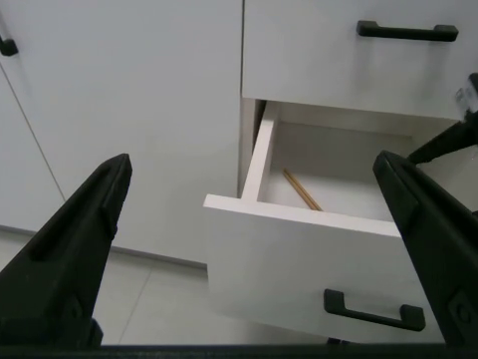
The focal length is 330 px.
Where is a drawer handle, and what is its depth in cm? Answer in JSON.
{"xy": [444, 34], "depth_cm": 34.6}
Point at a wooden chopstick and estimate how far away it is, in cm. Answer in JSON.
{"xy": [287, 175], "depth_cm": 58.7}
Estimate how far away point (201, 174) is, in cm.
56.1
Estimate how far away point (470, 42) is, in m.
0.364
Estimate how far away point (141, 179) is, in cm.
59.7
